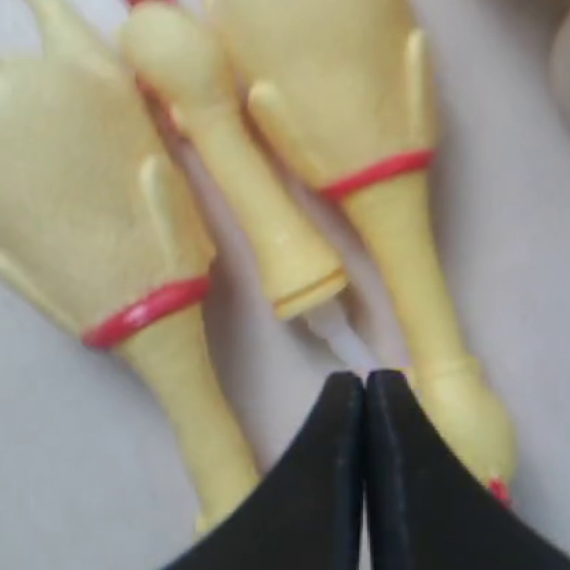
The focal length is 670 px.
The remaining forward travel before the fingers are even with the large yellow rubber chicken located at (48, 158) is 13.3 cm.
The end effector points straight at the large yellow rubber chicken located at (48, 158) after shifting 10.9 cm to the left and 1.6 cm up.
